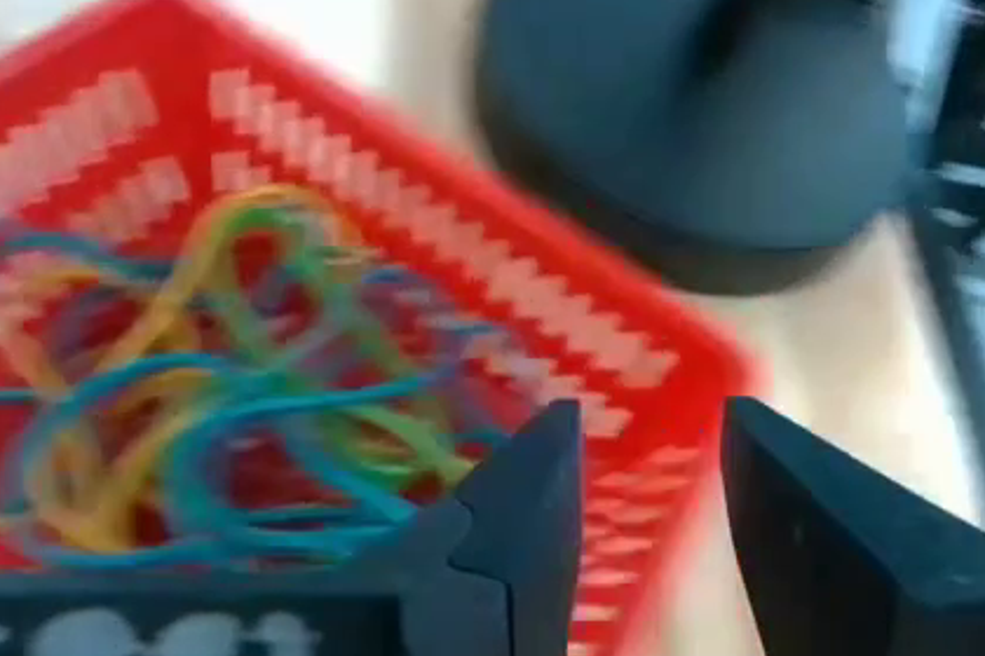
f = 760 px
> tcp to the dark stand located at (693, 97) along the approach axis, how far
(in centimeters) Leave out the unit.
14.3
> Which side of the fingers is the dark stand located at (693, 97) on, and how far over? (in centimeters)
2.0 right
